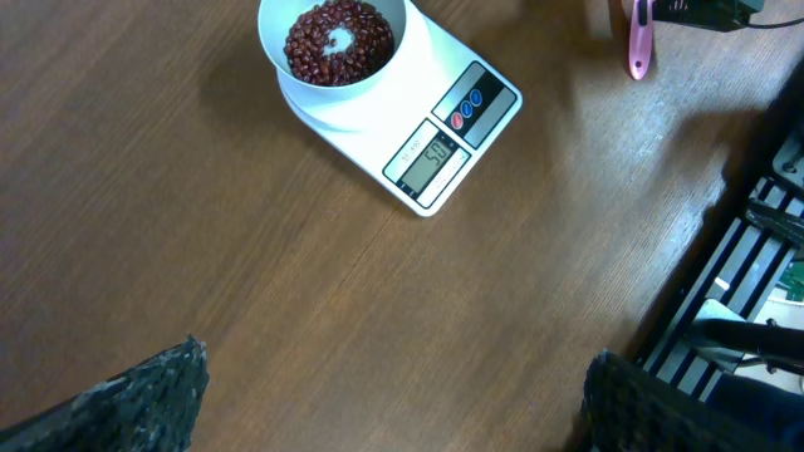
From the jaws, how far left or right is the scale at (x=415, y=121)? Answer in millimeters.
=> Right 12 mm
If we only count the gripper's forward direction, how far is the scale from the fingertips? Answer in millimeters.
=> Roughly 311 mm
